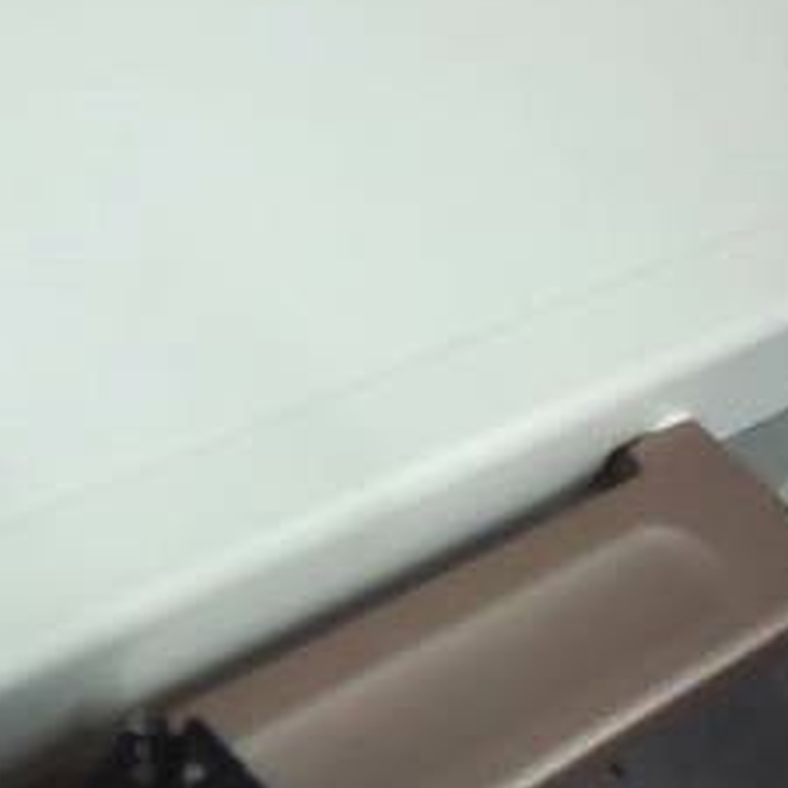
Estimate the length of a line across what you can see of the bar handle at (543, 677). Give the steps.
Real size ≈ 2.3 cm
Opposite edges: (473, 561), (591, 756)
Apparent size = √((591 − 473)² + (756 − 561)²) = 228 px
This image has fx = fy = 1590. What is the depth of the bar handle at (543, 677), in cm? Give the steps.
Depth = focal length × real size ÷ apparent size = 1590 × 2.3 ÷ 228 = 16.0 cm
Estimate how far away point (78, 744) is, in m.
0.155
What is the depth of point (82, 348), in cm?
15.8
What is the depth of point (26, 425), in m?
0.151
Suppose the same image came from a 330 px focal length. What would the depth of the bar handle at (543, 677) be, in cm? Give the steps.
Depth = focal length × real size ÷ apparent size = 330 × 2.3 ÷ 228 = 3.3 cm
